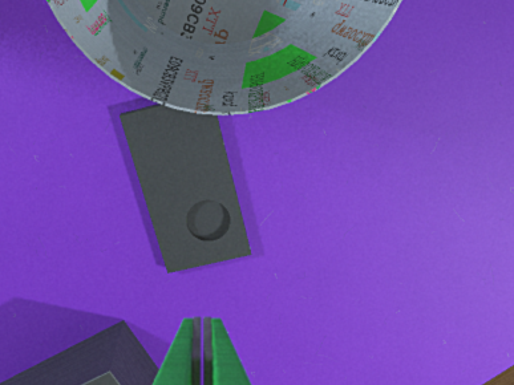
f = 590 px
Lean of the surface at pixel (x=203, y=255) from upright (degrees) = 90
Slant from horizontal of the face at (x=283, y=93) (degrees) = 84
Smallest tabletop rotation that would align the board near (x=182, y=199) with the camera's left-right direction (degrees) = 77
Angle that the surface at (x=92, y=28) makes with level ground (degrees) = 80
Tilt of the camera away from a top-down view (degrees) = 20
